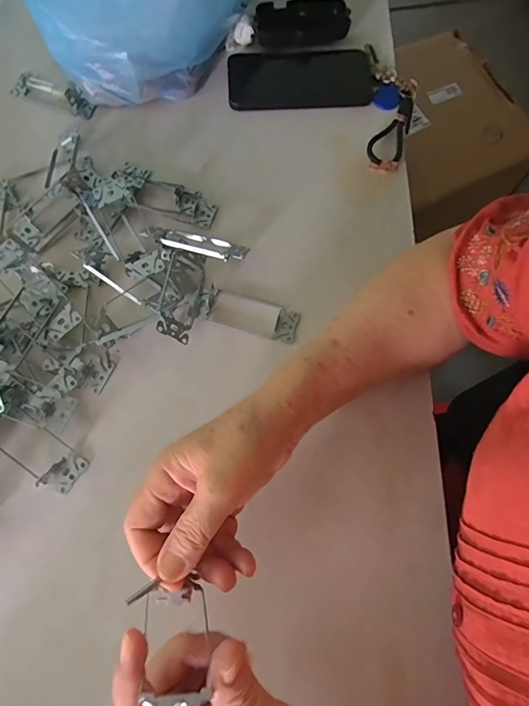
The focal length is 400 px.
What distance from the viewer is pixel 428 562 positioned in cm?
32.9

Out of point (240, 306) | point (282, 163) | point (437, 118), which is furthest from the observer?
point (437, 118)

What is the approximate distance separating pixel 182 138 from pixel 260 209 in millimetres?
124

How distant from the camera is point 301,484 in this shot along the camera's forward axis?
35.7 cm

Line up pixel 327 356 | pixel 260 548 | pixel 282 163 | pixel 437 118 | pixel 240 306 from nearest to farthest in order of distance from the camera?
pixel 327 356 < pixel 260 548 < pixel 240 306 < pixel 282 163 < pixel 437 118

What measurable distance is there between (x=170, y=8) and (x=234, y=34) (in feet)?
0.351

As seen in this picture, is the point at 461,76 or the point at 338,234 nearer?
the point at 338,234

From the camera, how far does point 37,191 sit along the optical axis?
42.7 centimetres

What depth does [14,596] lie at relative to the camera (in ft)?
1.081

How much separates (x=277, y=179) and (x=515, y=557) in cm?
39.7

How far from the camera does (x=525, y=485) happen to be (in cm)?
22.4

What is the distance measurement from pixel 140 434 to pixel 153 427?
0.044 ft

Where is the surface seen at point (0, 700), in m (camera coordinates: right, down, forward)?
(-0.202, 0.265, 0.308)

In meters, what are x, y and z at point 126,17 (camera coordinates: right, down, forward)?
(-0.137, -0.332, 0.399)

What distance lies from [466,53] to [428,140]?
223 mm

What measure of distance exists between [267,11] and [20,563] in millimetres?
633

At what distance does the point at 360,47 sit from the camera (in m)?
0.497

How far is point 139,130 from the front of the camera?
45.7cm

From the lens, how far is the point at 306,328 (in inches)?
15.41

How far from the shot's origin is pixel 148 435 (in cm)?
36.9

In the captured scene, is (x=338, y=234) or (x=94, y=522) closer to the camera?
(x=94, y=522)

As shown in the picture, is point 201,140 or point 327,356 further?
point 201,140

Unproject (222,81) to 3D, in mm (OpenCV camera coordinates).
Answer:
(-49, -314, 466)
